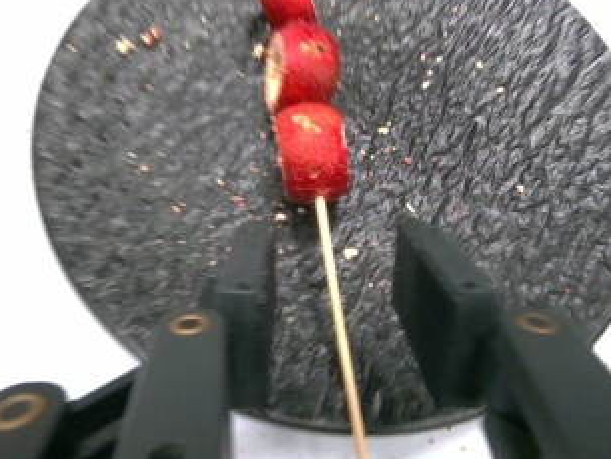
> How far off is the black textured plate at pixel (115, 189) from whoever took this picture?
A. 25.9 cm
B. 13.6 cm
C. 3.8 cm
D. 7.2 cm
B. 13.6 cm
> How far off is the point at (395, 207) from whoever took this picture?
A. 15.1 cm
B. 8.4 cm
A. 15.1 cm
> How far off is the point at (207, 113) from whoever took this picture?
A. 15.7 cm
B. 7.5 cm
A. 15.7 cm
